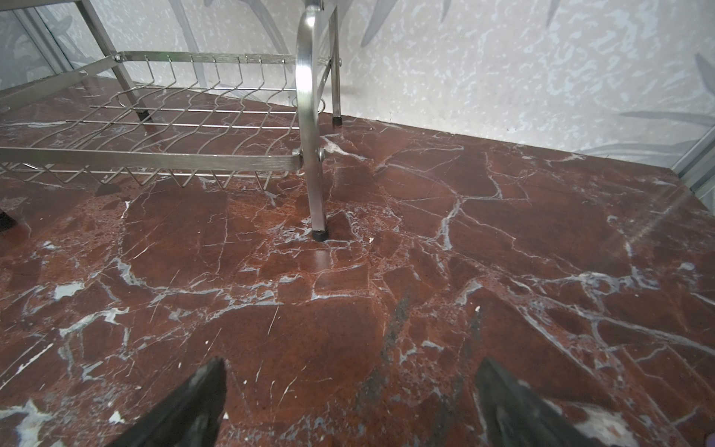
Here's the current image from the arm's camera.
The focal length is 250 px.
Q1. I need the approach-axis distance from the fingertips to the rack leg at 333,47.
A1. 0.334 m

Q2. my fingertips and the dish rack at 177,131, less than 1 m apart? Write 1 for yes and 0 for no.
A2. 1

Q3. vertical offset of the rack leg at 333,47 from the tool axis in the gripper frame?
A3. up by 0.135 m

Q4. Figure out whether the rack leg at 333,47 lies left or right of the hand.
A4. left

